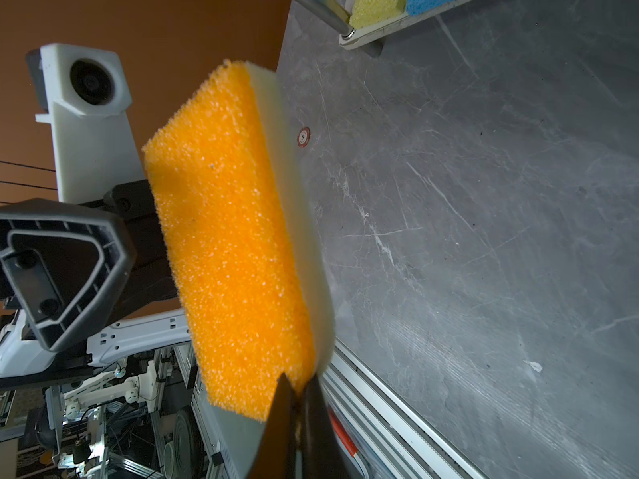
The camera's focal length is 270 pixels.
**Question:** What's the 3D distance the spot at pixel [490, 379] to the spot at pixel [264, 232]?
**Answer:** They're about 323 mm apart.

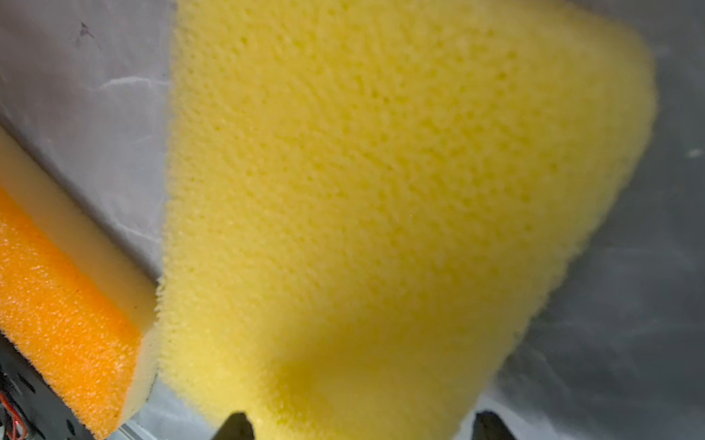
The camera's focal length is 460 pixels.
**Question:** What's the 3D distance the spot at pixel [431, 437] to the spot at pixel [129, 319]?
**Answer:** They're about 107 mm apart.

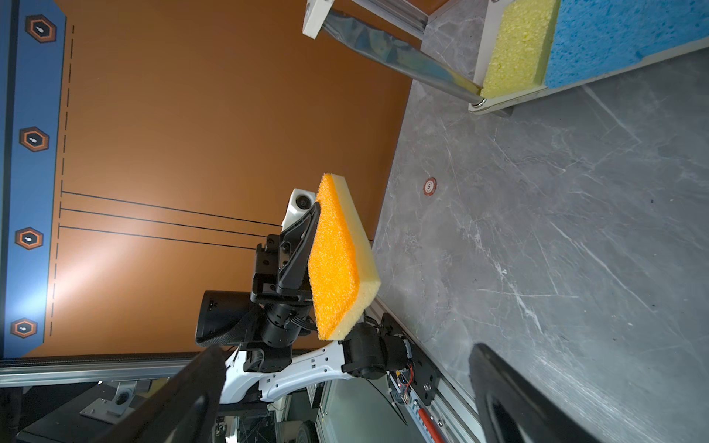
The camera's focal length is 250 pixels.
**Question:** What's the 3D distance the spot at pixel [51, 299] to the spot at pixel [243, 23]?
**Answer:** They're about 741 mm apart.

